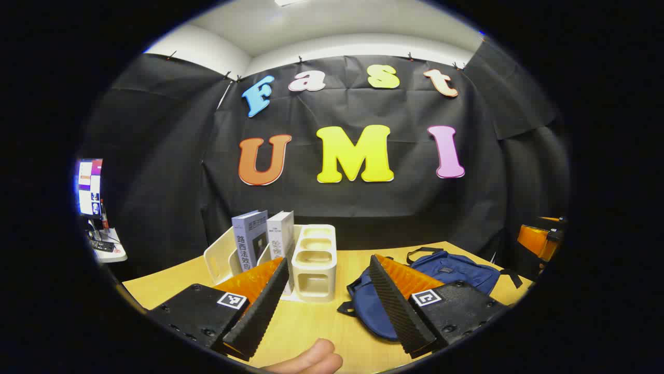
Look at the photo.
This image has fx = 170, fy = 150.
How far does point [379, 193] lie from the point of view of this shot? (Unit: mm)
686 millimeters
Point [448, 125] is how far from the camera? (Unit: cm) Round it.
62 centimeters
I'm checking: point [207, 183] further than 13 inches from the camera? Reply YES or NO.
YES
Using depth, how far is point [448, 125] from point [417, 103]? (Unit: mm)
208 millimeters
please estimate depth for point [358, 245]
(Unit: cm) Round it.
69 centimeters
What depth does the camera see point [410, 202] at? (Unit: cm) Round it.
67 centimeters
